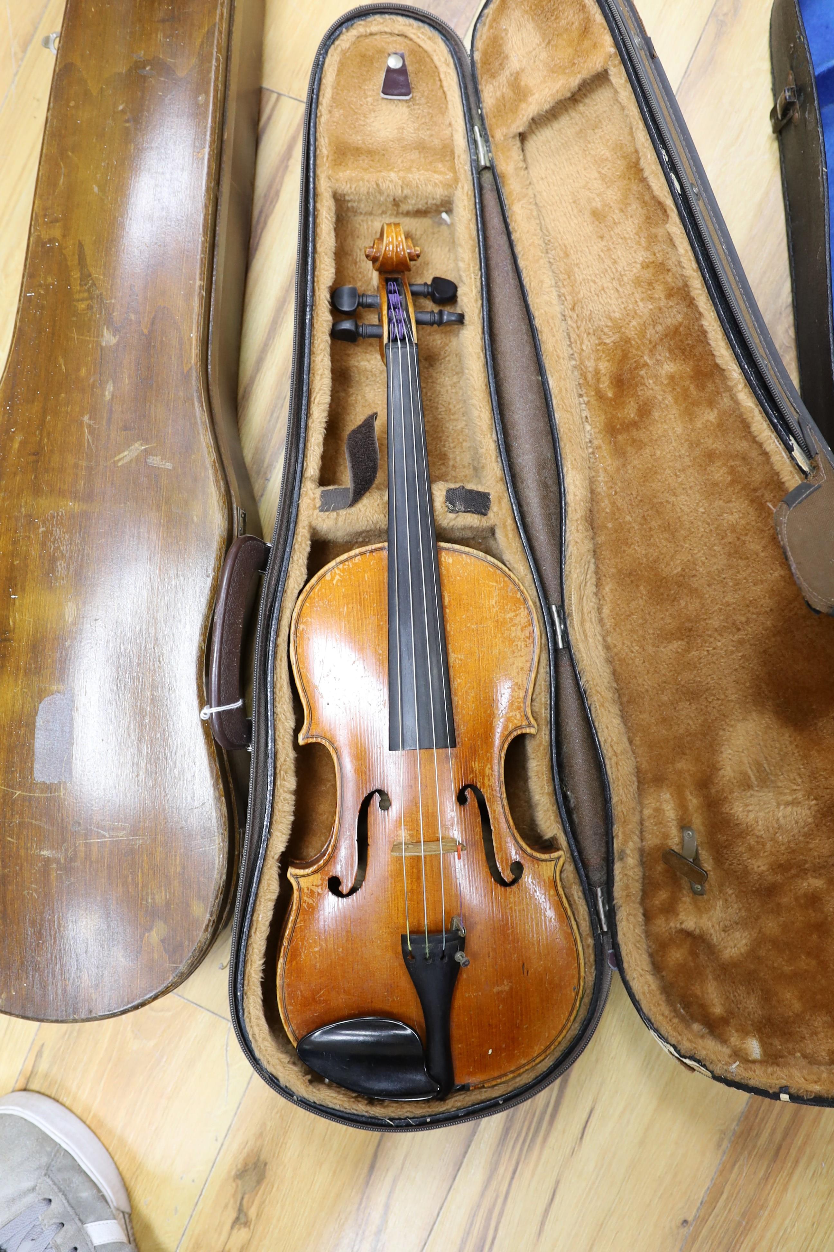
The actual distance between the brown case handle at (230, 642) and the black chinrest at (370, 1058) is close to 27.9 cm.
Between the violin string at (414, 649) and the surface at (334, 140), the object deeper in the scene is the surface at (334, 140).
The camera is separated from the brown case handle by 54.5 cm.
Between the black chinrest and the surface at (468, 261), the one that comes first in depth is the black chinrest.
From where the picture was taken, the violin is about 50.6 cm away.
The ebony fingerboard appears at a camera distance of 51.7 cm.
